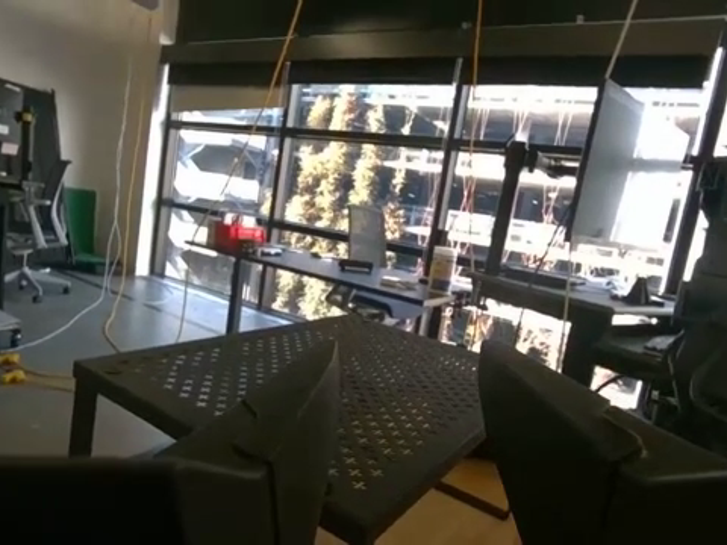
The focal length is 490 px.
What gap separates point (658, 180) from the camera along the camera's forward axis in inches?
55.10

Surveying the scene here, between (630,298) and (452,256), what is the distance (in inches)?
41.84

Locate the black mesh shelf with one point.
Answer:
(396, 397)

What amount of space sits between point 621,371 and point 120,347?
9.229 feet

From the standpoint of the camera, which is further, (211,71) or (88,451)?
(211,71)

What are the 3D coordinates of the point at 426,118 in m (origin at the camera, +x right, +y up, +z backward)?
(0.442, 1.082, -3.461)

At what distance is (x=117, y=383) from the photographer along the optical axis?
29.1 centimetres

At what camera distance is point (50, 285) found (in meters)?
3.979

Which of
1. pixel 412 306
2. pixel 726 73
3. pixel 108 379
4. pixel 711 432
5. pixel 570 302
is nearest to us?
pixel 108 379

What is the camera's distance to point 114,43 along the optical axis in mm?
4379

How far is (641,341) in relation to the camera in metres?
1.097

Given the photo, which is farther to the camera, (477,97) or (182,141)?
(182,141)

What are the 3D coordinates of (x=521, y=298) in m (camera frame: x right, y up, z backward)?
(0.417, -0.070, -1.292)

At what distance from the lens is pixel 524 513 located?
0.268 ft

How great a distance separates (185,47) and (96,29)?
75.0cm

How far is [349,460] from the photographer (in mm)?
247

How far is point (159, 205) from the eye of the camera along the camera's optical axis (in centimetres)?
476.6

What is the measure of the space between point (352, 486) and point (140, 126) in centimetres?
508.2
